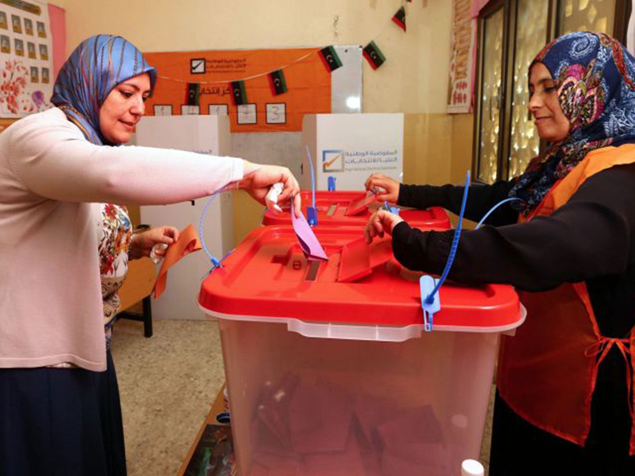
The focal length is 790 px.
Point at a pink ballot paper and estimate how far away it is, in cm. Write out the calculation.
Position in the image: (307, 237)
Edges: (291, 200), (319, 259)
Size in pixels = √((319 − 291)² + (259 − 200)²) = 65 px
Real size ≈ 12.3 cm
Depth = focal length × real size / size in pixels = 790 × 12.3 / 65 = 149.5 cm
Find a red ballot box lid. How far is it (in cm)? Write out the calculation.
Position in the image: (348, 299)
Edges: (214, 271), (521, 307)
Size in pixels = √((521 − 214)² + (307 − 271)²) = 309 px
Real size ≈ 52.0 cm
Depth = focal length × real size / size in pixels = 790 × 52.0 / 309 = 132.9 cm
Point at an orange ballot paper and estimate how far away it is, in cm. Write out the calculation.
Position in the image: (176, 255)
Edges: (154, 298), (193, 227)
Size in pixels = √((193 − 154)² + (298 − 227)²) = 81 px
Real size ≈ 16.6 cm
Depth = focal length × real size / size in pixels = 790 × 16.6 / 81 = 161.9 cm
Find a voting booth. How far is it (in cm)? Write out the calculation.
Position in the image: (189, 210)
Edges: (189, 115), (189, 317)
Size in pixels = 317 − 115 = 202 px
Real size ≈ 113.3 cm
Depth = focal length × real size / size in pixels = 790 × 113.3 / 202 = 443.1 cm
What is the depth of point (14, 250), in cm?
164.1
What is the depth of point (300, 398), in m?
1.374
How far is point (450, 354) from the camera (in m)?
1.337
